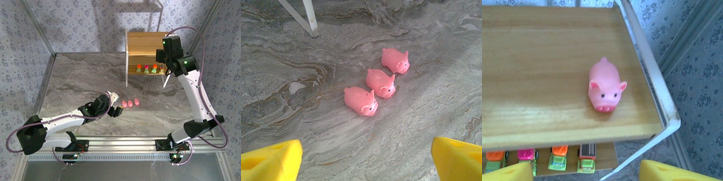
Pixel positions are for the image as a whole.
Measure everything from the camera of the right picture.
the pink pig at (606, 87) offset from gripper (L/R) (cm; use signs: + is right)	1.8
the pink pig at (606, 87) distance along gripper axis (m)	0.068
